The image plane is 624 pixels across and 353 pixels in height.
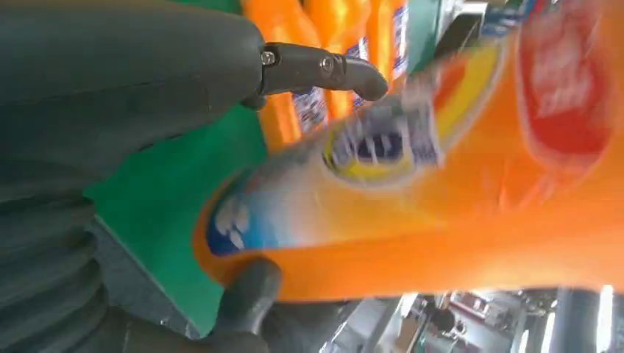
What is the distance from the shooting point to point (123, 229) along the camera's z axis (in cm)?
24.9

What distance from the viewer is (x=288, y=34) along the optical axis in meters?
0.283

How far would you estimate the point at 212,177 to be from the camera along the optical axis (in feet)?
1.035

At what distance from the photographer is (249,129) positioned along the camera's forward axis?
339 millimetres

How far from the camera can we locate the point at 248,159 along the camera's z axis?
35.2cm

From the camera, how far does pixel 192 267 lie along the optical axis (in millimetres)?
331

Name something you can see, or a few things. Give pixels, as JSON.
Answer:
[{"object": "bottle", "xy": [441, 192]}]

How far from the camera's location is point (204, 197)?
314mm
